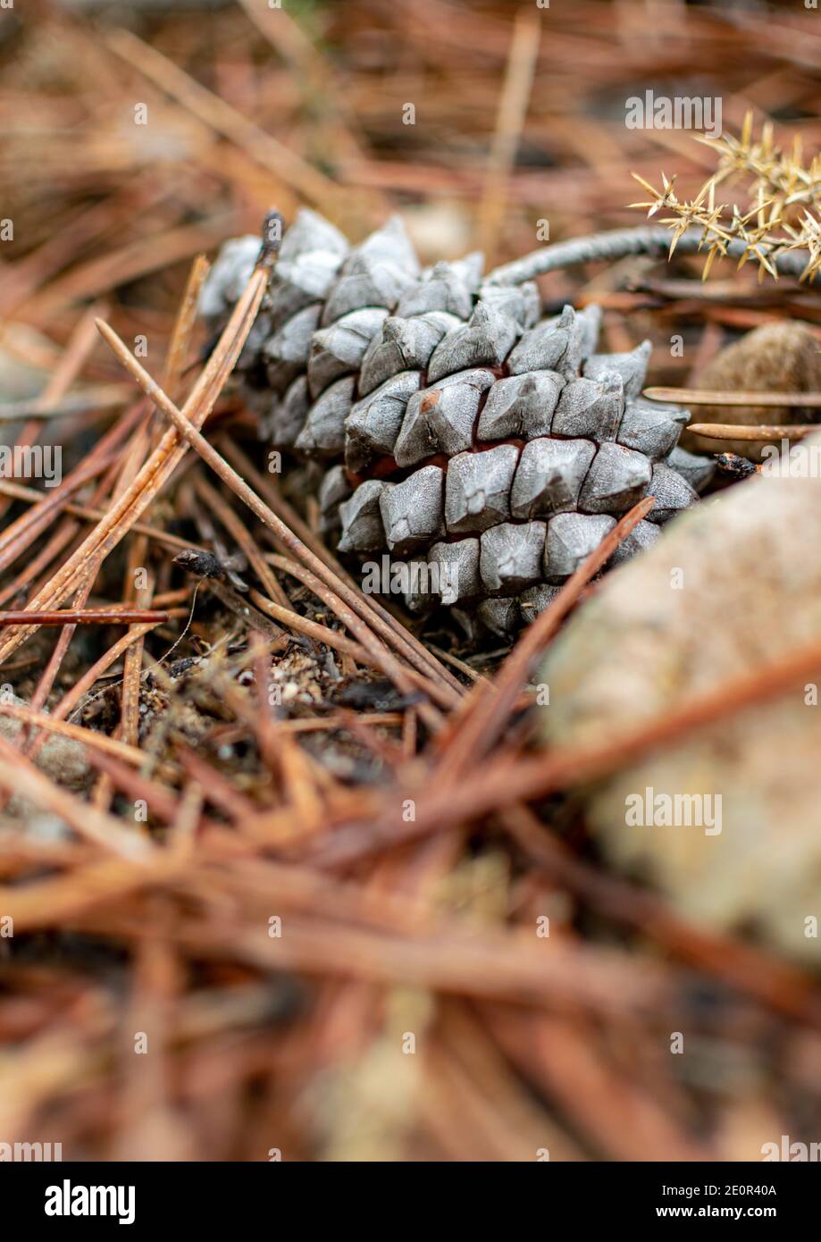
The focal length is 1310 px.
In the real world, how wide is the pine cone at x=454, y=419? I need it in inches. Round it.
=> That'd be about 2 inches.
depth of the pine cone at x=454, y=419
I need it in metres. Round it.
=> It's roughly 0.22 metres from the lens.
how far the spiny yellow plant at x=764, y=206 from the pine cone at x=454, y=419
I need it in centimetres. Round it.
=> Close to 7 centimetres.
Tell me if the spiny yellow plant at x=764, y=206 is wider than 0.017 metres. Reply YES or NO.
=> YES.
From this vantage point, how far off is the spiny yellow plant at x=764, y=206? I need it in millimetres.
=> I'd say 228 millimetres.
